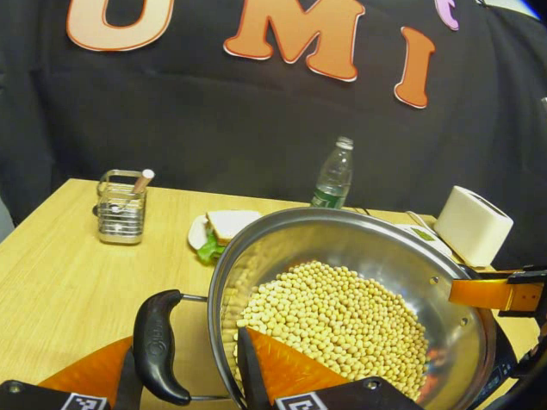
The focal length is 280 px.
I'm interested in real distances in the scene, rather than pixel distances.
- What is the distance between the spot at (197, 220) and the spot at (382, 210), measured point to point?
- approx 25.7 inches
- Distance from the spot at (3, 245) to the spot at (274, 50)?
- 28.7 inches or so.
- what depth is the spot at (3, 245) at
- Its depth is about 10.4 inches.
